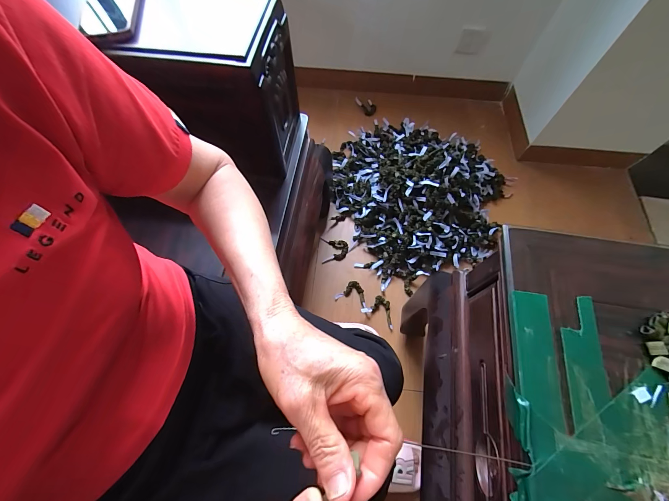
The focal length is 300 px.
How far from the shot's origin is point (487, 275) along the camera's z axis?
1.458 feet

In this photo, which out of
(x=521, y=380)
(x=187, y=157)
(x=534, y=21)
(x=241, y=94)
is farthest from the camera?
(x=534, y=21)

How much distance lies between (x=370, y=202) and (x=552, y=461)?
2.705 feet

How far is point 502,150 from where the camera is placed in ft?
3.787

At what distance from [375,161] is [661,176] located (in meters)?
1.260

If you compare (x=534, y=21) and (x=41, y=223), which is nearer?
(x=41, y=223)

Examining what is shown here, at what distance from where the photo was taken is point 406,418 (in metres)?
0.794

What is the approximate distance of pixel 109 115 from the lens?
202 millimetres

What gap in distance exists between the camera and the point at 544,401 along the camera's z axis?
0.301 metres

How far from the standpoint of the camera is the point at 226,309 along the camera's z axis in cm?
41.9

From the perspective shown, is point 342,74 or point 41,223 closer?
point 41,223

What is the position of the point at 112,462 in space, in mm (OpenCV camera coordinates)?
(-202, 193, 271)

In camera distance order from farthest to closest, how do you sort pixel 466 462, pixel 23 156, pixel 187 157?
1. pixel 466 462
2. pixel 187 157
3. pixel 23 156

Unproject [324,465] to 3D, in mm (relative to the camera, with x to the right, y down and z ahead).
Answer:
(-6, 125, 172)

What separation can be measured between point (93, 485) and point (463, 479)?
1.404ft

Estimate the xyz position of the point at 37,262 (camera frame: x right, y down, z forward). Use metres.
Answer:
(-0.168, 0.007, 0.168)

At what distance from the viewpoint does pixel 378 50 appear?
126.3cm

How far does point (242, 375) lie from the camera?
38.8 cm

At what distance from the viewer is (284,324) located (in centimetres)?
21.0

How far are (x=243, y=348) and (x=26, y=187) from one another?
28.9 centimetres

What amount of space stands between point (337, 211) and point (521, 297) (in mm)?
782

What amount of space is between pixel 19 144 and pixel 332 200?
37.66 inches

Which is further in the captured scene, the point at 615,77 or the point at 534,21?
the point at 534,21
